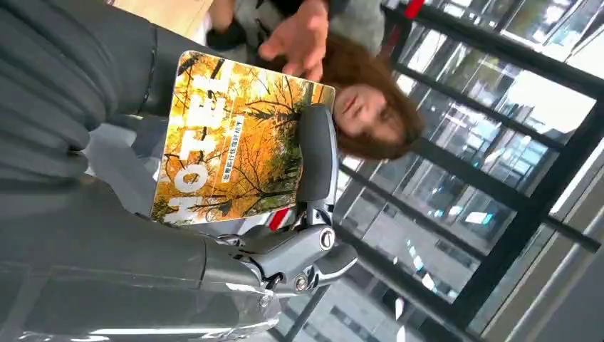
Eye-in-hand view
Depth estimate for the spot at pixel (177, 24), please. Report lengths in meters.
0.610
